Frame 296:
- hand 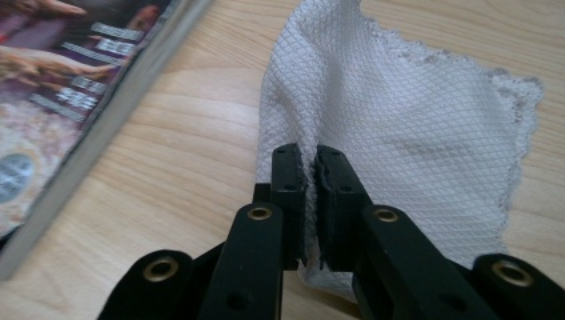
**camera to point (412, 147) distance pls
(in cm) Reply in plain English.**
The camera sees point (412, 147) at a depth of 11.3cm.

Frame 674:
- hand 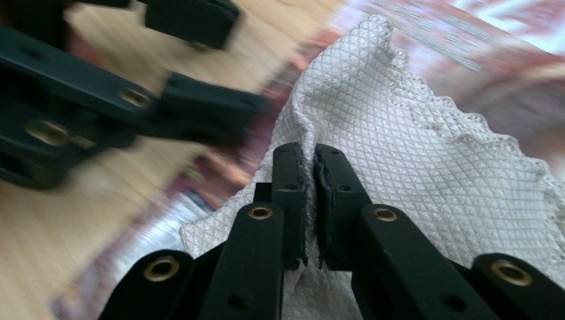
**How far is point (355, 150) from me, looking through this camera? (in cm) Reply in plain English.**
The distance from the camera to point (355, 150) is 10.2cm.

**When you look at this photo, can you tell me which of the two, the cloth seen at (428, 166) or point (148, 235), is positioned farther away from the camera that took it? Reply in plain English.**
Of the cloth seen at (428, 166) and point (148, 235), the one with the larger depth is point (148, 235).

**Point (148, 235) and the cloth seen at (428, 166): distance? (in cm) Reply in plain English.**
Measured point to point, point (148, 235) and the cloth seen at (428, 166) are 11.0cm apart.

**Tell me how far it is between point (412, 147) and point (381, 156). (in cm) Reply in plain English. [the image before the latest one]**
The straight-line distance between point (412, 147) and point (381, 156) is 1.2cm.

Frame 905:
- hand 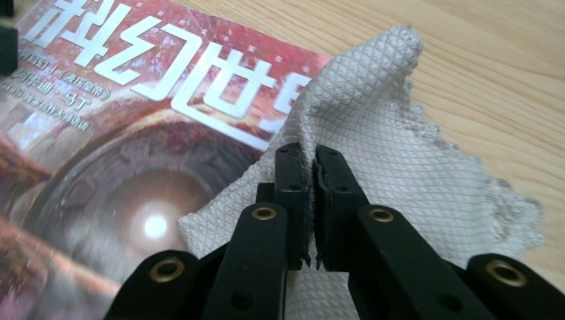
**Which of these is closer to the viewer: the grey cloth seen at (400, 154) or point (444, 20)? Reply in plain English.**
Out of the grey cloth seen at (400, 154) and point (444, 20), closest to the camera is the grey cloth seen at (400, 154).

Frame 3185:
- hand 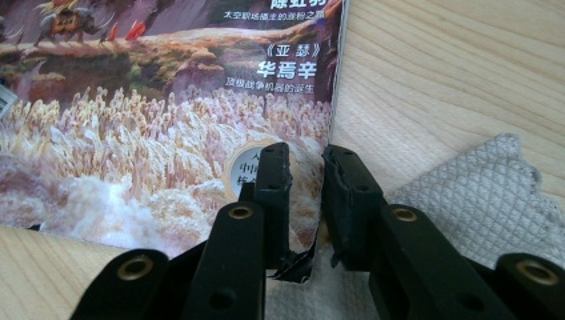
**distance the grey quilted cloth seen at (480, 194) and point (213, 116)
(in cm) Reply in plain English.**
The direct distance between the grey quilted cloth seen at (480, 194) and point (213, 116) works out to 10.4cm.

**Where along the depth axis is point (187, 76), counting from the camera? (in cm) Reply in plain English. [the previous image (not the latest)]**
The camera is separated from point (187, 76) by 14.1cm.

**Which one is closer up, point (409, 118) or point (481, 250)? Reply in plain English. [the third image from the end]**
Between point (409, 118) and point (481, 250), the lens is nearest to point (481, 250).

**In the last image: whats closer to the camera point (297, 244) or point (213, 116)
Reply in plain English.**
Between point (297, 244) and point (213, 116), the lens is nearest to point (297, 244).

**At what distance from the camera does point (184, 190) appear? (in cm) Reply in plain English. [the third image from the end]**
From the lens, point (184, 190) is about 12.3cm away.

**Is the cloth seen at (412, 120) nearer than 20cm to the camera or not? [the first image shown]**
Yes.

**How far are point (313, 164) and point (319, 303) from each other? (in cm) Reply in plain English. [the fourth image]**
Point (319, 303) lies at a distance from point (313, 164) of about 5.2cm.

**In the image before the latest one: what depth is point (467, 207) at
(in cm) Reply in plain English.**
The camera is separated from point (467, 207) by 10.2cm.

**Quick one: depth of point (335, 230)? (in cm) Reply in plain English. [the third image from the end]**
The z-distance from the camera to point (335, 230) is 7.0cm.

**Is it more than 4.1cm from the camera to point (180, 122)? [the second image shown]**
Yes.

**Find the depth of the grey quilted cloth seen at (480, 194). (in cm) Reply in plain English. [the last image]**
As far as I can tell, the grey quilted cloth seen at (480, 194) is 9.8cm from the camera.

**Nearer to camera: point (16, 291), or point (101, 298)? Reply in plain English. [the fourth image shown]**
When point (16, 291) and point (101, 298) are compared by distance to the camera, the closer is point (101, 298).

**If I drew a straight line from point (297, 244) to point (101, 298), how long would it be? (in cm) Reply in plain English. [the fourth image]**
Point (297, 244) and point (101, 298) are 5.6cm apart.

